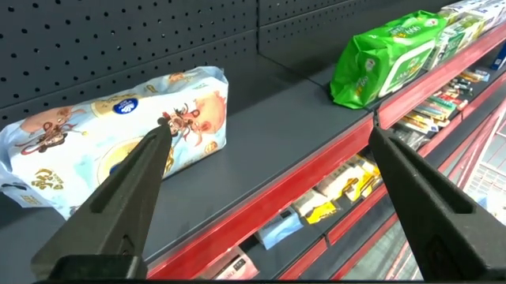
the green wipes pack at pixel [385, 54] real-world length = 0.204 m
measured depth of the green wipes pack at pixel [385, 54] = 0.351 m
